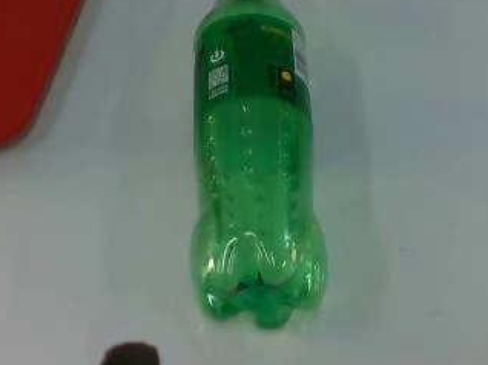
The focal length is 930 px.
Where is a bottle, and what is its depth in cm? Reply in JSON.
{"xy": [258, 246], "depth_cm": 41.8}
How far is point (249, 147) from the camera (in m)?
0.434
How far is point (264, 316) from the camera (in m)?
0.429
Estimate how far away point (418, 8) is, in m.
0.569
